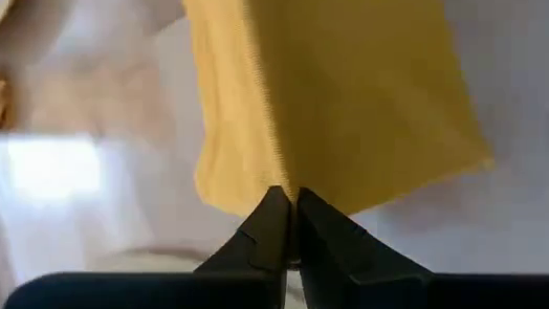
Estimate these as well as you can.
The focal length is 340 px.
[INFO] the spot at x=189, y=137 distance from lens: 21.2 centimetres
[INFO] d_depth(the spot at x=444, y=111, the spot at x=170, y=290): 11.4 centimetres
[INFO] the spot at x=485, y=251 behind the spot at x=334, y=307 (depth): 8.5 centimetres
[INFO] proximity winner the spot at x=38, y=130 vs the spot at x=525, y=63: the spot at x=525, y=63
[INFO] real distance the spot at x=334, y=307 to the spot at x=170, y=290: 4.3 centimetres
